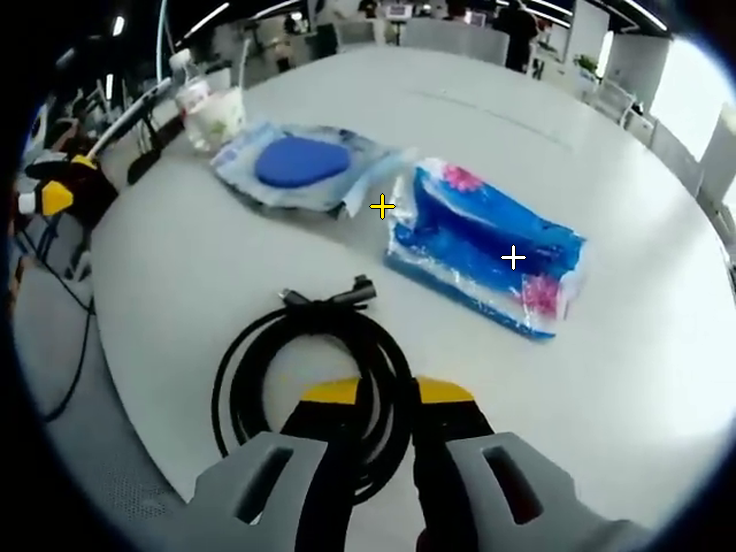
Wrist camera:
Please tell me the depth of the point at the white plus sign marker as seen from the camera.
~0.143 meters
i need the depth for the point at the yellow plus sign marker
~0.185 meters
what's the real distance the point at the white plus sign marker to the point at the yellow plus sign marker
~0.104 meters
